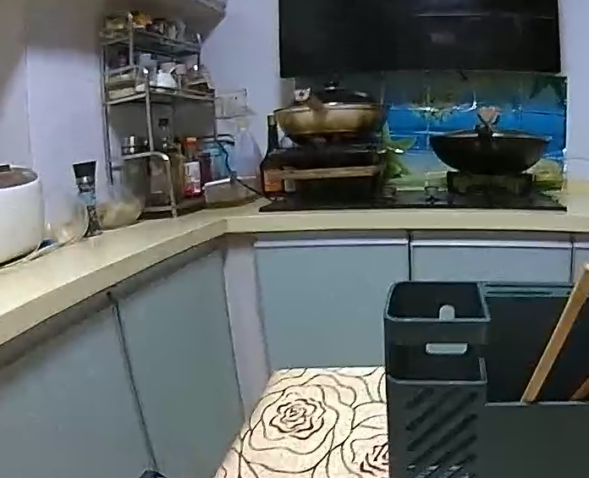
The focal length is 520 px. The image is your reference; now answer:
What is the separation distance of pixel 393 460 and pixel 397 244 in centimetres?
88.8

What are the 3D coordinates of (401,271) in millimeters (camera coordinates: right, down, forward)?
(239, 70, 1153)

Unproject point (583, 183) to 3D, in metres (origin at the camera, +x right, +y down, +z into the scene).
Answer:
(0.914, -0.213, 1.497)

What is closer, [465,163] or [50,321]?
[50,321]

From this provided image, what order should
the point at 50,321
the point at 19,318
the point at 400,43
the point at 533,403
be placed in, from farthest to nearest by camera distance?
the point at 400,43, the point at 50,321, the point at 19,318, the point at 533,403

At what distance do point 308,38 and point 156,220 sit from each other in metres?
0.719

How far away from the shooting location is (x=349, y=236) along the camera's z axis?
1177 mm

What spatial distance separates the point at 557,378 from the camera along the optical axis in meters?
0.284

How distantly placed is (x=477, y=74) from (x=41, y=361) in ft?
4.759

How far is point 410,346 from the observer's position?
0.271 metres

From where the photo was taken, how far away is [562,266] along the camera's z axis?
3.418 feet

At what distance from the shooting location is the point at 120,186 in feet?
4.742

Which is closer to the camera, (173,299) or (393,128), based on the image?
(173,299)

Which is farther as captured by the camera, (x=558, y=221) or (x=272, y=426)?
(x=558, y=221)

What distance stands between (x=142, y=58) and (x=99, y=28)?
0.568ft

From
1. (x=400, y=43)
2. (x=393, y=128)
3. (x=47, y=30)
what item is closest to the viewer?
(x=47, y=30)

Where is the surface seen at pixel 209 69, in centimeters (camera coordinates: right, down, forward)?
(-31.3, -60.5, 178.0)

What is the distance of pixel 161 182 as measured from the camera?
1401mm

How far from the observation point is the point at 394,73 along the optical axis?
1.610m

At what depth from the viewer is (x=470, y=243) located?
1.096 meters

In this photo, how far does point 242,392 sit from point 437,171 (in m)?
0.912

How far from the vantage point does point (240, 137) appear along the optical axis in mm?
1690

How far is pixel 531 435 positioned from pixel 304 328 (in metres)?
1.005
